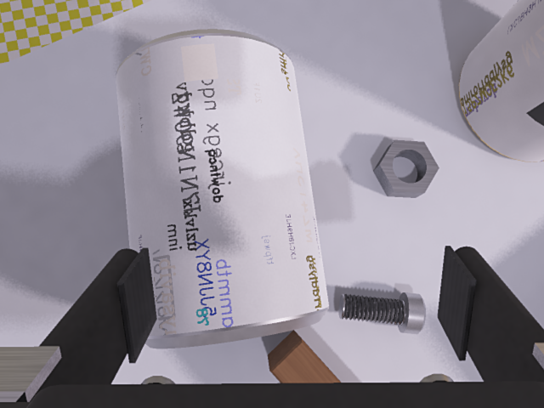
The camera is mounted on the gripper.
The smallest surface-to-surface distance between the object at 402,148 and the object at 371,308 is 1.9 inches.
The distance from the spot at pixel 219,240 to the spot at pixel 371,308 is 3.6 inches.
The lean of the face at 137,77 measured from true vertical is 50°.
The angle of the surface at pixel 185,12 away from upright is 90°.
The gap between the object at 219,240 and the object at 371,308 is 0.6 inches.
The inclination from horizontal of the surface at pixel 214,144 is 5°.
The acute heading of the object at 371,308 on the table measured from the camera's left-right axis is 6°.
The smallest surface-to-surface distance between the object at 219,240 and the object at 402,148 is 1.6 inches.
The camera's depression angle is 80°.
